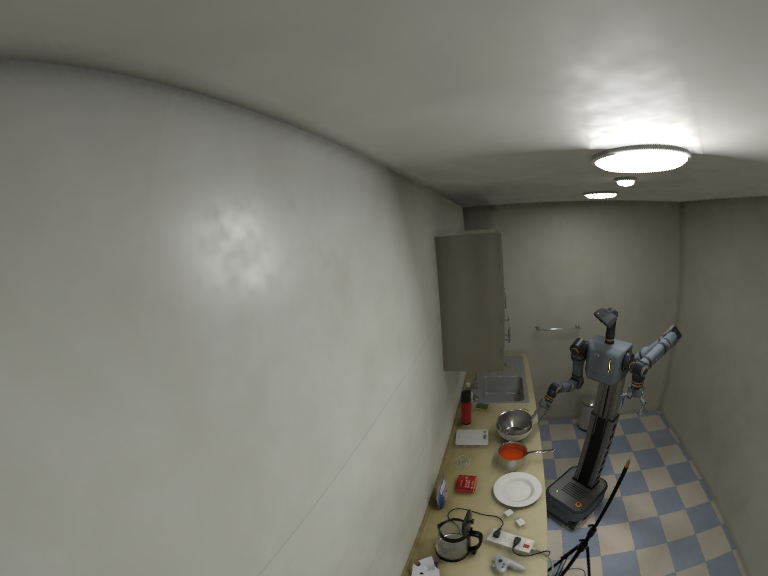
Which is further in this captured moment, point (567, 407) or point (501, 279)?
point (567, 407)

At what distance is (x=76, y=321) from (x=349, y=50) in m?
0.366

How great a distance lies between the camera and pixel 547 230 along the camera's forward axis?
2.690m

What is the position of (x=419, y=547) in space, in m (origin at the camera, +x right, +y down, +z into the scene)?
(0.164, 1.195, 1.047)

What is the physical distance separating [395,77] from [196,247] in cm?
31.8

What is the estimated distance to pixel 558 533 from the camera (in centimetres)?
153.6

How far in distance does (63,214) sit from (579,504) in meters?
2.771

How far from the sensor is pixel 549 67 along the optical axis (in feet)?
0.918

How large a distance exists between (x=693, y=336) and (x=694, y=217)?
118.9cm

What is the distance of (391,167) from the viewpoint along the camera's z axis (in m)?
0.887

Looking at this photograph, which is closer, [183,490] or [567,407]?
[183,490]

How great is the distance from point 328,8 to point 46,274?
1.045 ft

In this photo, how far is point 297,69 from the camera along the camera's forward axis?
277 millimetres

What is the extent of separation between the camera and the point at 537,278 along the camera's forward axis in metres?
2.818

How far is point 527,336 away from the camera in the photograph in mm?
2962

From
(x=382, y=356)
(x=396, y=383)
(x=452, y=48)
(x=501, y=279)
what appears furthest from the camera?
(x=501, y=279)

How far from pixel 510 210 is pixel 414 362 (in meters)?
2.300

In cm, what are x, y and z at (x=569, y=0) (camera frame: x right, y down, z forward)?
(16.4, -25.4, 14.7)

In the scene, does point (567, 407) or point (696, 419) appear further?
point (567, 407)

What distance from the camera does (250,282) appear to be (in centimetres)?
37.3

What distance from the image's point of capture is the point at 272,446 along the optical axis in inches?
15.00

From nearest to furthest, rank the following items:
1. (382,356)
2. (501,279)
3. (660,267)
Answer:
(382,356) → (501,279) → (660,267)

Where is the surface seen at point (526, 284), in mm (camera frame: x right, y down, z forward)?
(1443, -35, 2871)
